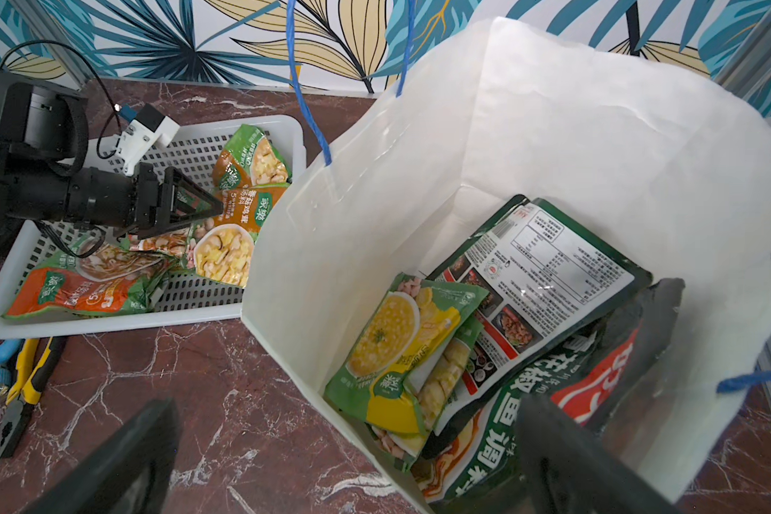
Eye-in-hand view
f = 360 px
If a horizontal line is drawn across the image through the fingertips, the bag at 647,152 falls above it.
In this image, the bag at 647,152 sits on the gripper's right.
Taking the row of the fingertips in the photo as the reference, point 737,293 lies above it.
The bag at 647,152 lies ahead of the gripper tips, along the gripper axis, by 195mm.
